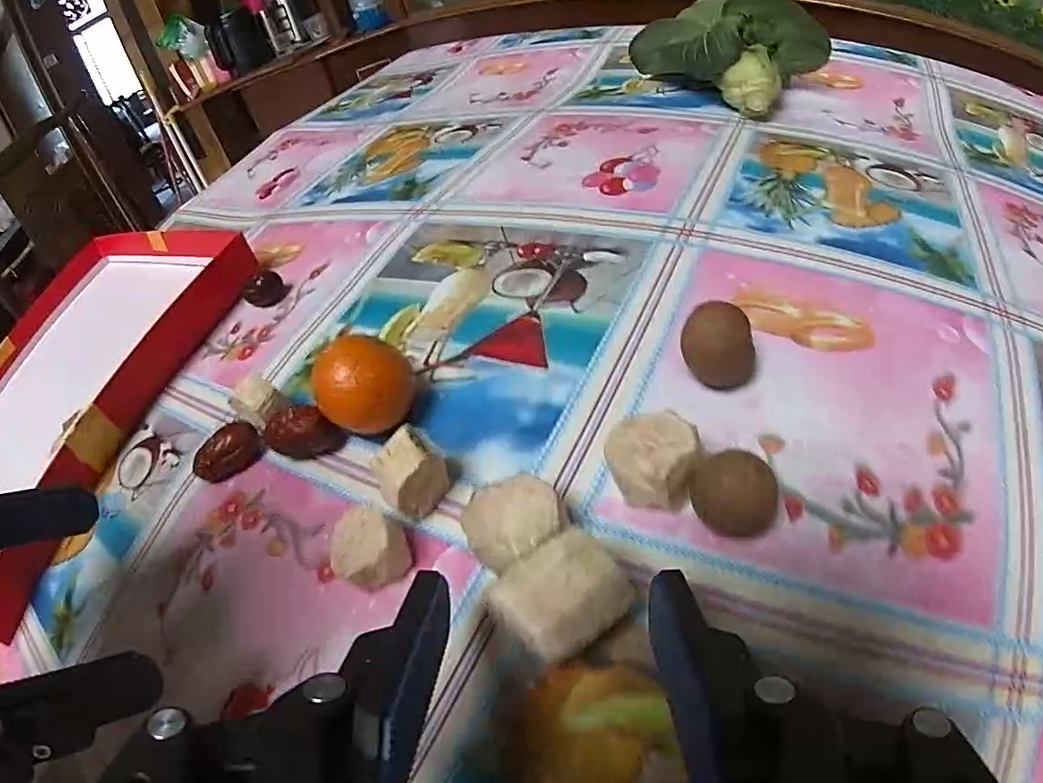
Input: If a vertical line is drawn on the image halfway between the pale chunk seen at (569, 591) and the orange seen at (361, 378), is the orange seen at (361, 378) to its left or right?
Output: left
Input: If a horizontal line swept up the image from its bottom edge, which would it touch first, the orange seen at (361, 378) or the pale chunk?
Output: the pale chunk
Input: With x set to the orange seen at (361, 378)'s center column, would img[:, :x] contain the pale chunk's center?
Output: no
